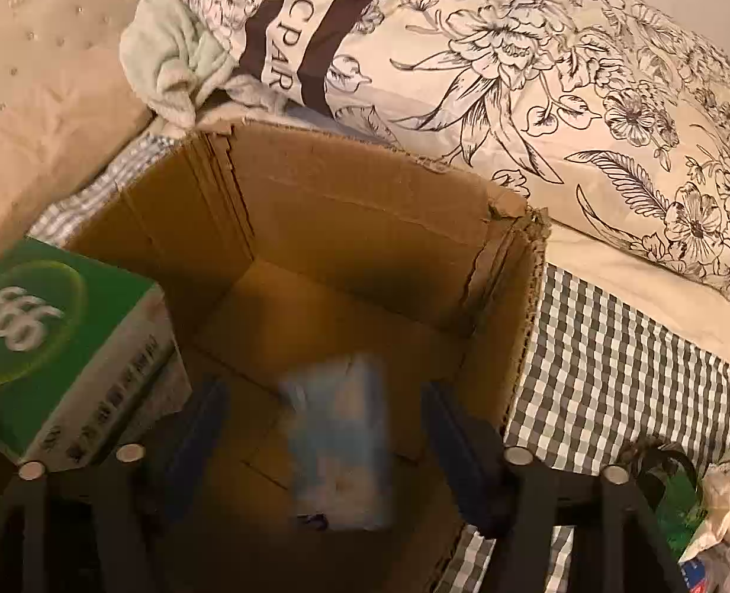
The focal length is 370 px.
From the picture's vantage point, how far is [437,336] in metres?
0.281

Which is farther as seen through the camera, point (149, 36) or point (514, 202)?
point (149, 36)

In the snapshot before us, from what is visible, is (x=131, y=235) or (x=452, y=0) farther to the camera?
(x=452, y=0)

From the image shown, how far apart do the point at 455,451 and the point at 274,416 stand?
196mm

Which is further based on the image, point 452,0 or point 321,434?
point 452,0

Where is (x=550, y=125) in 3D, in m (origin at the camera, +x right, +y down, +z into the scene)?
(0.185, -0.163, 0.295)

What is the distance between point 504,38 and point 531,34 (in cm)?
3.6

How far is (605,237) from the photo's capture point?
1.099 ft

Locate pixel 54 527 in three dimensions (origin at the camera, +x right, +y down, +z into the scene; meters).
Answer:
(-0.061, 0.049, 0.042)

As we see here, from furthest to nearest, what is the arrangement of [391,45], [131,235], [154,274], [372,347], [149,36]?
[149,36], [391,45], [372,347], [154,274], [131,235]

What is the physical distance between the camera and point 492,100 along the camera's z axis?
30.3cm

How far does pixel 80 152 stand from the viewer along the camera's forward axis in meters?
0.372

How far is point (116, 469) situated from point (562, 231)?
16.63 inches

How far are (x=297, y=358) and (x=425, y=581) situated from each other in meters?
0.207

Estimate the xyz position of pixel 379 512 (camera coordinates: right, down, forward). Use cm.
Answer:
(1.3, 13.9, 20.5)

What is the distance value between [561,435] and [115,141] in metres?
0.661

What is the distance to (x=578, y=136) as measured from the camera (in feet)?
0.946

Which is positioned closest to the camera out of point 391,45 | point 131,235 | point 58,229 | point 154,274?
point 131,235

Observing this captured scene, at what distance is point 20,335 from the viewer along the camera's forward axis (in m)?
0.076

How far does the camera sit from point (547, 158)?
0.307 metres

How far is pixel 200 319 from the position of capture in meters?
0.282

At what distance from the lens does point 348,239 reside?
0.818ft

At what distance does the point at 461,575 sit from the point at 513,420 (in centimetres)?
12.1
